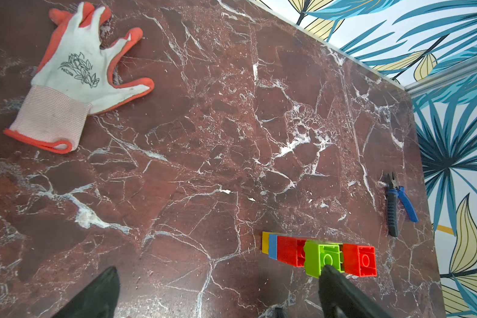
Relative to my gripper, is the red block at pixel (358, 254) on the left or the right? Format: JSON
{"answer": "right"}

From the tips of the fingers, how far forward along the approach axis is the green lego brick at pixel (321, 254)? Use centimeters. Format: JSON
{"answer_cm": 9.9}

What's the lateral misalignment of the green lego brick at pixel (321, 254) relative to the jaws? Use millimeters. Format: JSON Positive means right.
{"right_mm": 117}

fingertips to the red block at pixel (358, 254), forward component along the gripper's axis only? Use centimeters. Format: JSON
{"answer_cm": 10.4}

